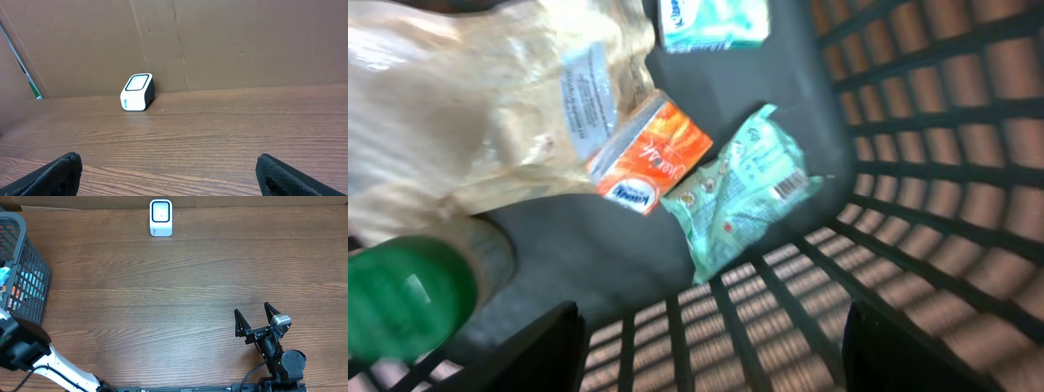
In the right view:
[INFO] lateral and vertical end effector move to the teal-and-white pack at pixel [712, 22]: Right: 1.1 centimeters; up: 7.4 centimeters.
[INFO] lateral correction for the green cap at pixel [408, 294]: Left: 15.7 centimeters.
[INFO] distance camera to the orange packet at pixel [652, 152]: 23.3 centimeters.
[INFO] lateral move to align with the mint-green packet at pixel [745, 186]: Right: 3.6 centimeters.
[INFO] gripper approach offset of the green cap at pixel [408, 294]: 7.6 centimeters.
